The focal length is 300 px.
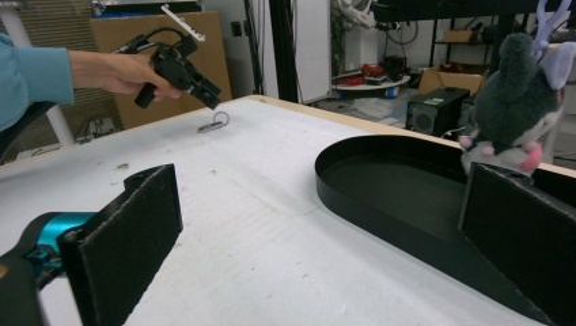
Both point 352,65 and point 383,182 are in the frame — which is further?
point 352,65

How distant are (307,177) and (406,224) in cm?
15.8

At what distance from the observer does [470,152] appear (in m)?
0.27

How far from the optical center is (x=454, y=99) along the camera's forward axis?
1.52 meters

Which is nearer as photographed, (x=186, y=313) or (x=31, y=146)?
(x=186, y=313)

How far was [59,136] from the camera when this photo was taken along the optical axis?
2194 millimetres

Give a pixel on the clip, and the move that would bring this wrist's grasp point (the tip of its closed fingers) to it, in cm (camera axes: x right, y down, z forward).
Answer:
(213, 124), offset (-15.3, -8.1, 46.2)

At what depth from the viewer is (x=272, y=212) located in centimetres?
31.3

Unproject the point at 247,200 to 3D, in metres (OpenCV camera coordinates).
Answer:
(-0.046, 0.043, 0.338)

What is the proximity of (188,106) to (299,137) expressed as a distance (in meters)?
1.71

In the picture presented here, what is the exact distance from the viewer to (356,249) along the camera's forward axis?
0.26 metres

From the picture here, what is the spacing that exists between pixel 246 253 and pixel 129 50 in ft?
1.37

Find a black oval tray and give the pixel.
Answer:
(353,197)

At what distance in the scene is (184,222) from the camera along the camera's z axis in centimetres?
31.2

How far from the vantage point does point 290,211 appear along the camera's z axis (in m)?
0.31

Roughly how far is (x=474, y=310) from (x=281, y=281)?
0.441ft

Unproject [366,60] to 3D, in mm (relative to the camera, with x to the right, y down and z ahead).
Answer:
(805, -1055, 3046)

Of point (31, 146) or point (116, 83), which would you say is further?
point (31, 146)

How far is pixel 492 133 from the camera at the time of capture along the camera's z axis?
238 millimetres

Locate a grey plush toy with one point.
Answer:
(516,102)
